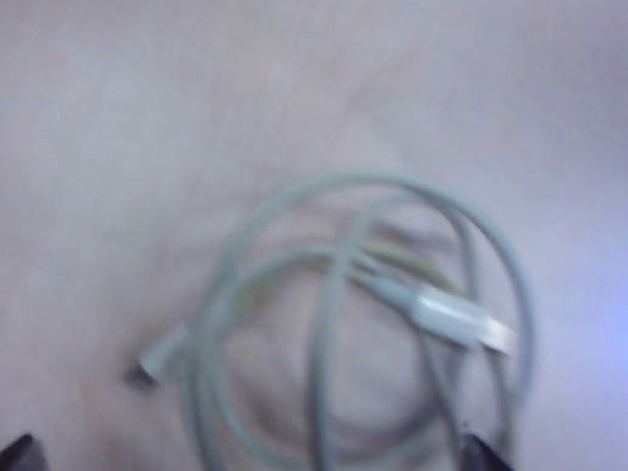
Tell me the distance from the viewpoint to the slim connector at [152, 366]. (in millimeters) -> Relative to the camera, the slim connector at [152, 366] sits at a depth of 137 mm.
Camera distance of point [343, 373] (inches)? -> From the viewpoint of this photo, point [343, 373] is 5.7 in away.
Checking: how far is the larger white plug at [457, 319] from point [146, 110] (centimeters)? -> Point [146, 110] lies at a distance from the larger white plug at [457, 319] of about 9.8 cm.
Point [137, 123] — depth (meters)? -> Looking through the camera, point [137, 123] is about 0.140 m away.
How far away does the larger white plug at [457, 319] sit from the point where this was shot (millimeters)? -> The distance from the camera to the larger white plug at [457, 319] is 150 mm.
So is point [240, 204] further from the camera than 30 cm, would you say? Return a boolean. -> false
